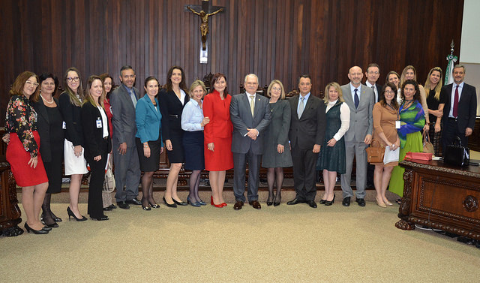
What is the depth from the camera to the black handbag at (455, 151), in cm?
362.9
